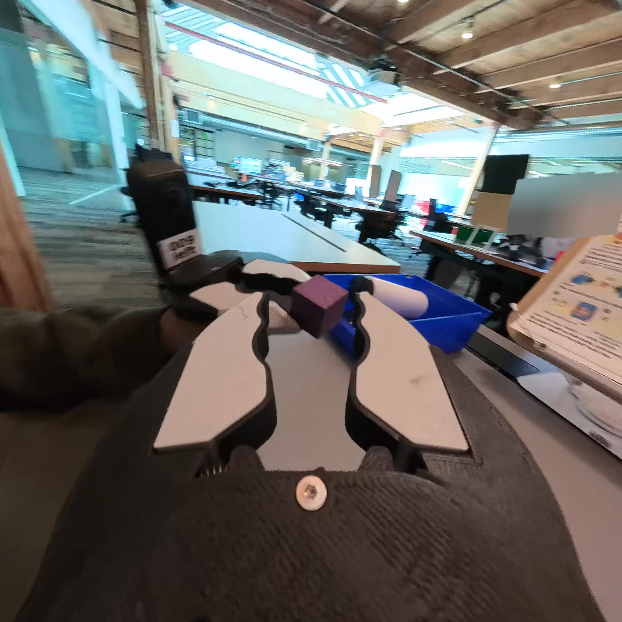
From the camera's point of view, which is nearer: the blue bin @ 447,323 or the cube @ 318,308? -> cube
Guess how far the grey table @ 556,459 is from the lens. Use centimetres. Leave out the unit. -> 35.1
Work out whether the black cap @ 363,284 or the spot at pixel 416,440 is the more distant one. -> black cap @ 363,284
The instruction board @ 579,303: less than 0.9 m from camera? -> Yep.
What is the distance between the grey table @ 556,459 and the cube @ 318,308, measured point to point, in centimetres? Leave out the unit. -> 43.4
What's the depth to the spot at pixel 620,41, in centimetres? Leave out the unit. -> 371.7
